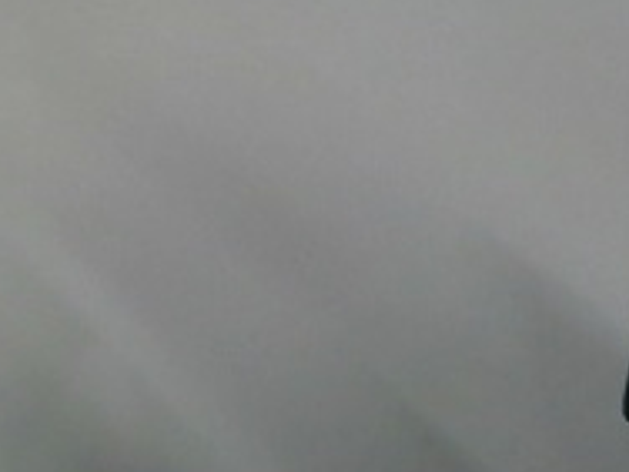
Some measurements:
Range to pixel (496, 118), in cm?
16.5 cm
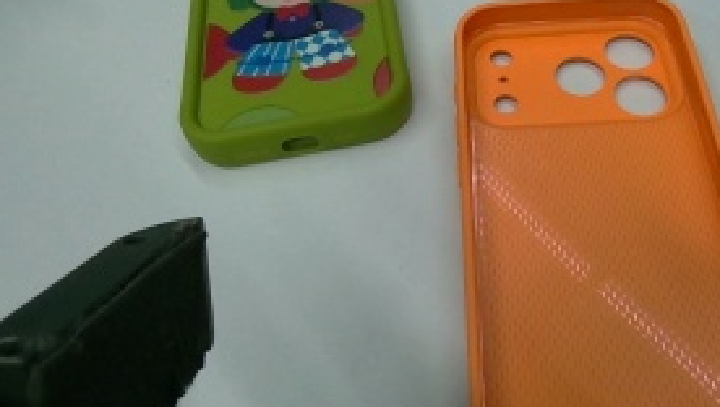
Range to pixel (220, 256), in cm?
17.4 cm
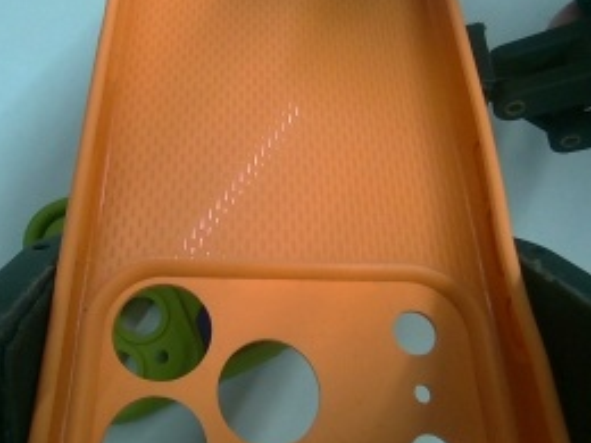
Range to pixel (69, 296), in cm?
6.8 cm
